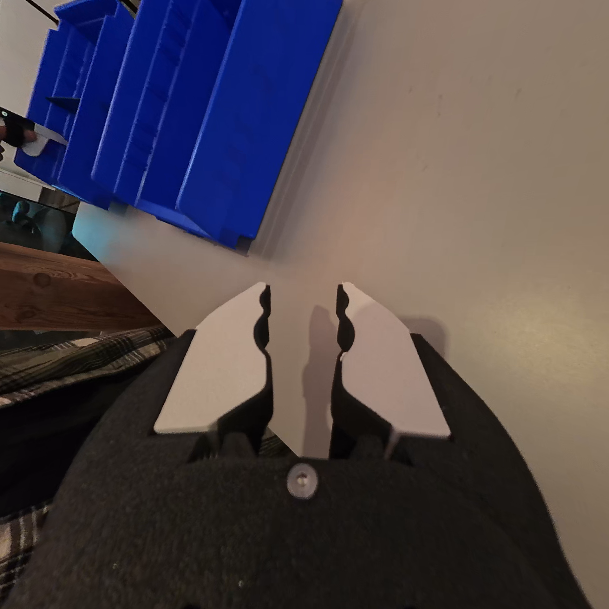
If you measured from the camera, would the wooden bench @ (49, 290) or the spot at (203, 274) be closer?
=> The nearer one is the spot at (203, 274).
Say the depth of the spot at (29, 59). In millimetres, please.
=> Estimated at 3146 millimeters.
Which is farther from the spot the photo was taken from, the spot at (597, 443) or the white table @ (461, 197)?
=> The farther one is the white table @ (461, 197).
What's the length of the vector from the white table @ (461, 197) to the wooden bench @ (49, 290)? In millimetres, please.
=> Close to 914 millimeters.
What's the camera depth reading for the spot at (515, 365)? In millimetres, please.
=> I'd estimate 160 millimeters.
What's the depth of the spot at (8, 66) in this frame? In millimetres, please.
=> 3065 millimeters.
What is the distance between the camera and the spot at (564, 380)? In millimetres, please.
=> About 147 millimeters.
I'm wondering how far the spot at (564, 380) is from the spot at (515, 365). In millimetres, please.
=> About 23 millimeters apart.
